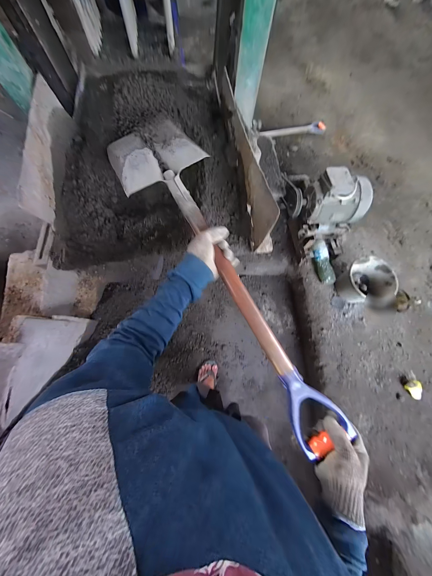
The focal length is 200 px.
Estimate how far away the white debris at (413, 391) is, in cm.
110.8
